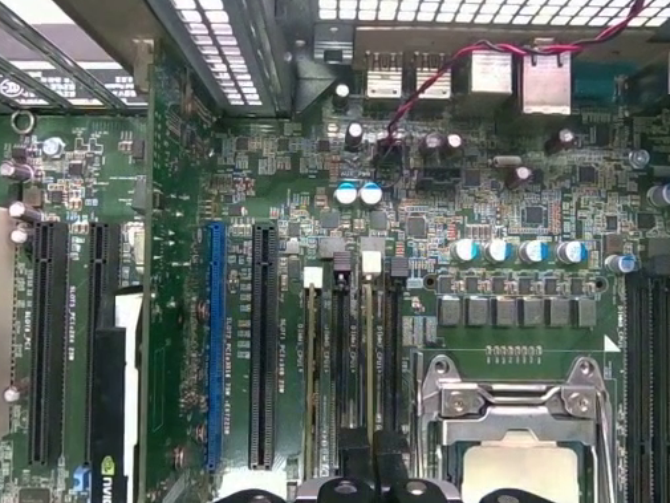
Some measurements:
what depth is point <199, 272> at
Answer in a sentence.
It's 0.18 metres away.
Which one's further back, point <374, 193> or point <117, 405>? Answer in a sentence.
Point <374, 193> is further away.
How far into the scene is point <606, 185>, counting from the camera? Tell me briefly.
0.21 metres or so.
